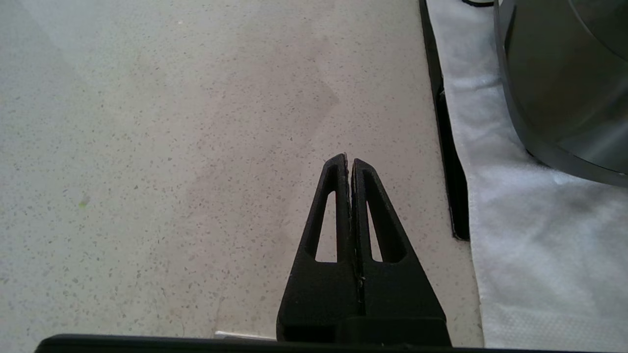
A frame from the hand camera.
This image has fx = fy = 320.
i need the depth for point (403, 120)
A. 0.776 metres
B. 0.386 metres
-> B.
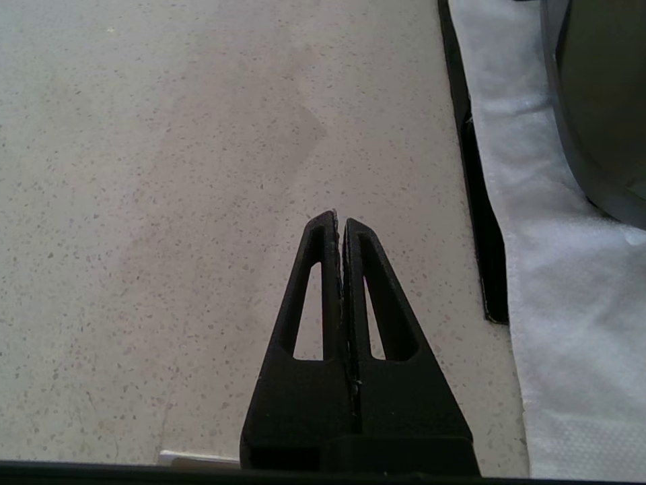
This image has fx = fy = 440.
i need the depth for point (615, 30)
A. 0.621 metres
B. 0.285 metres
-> B.
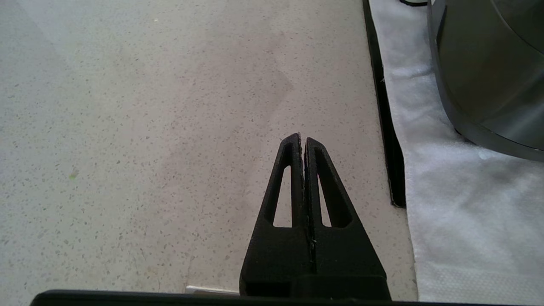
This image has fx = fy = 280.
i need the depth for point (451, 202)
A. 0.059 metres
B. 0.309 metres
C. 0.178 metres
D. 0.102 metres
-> B.
